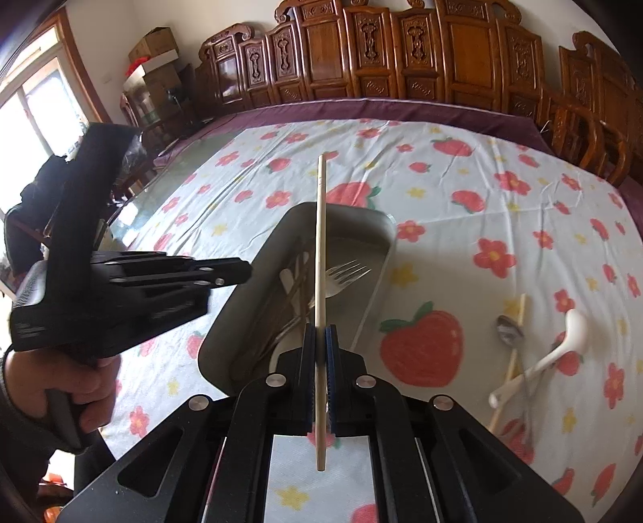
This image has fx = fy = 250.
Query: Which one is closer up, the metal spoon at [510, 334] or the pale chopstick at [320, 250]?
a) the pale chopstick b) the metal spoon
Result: a
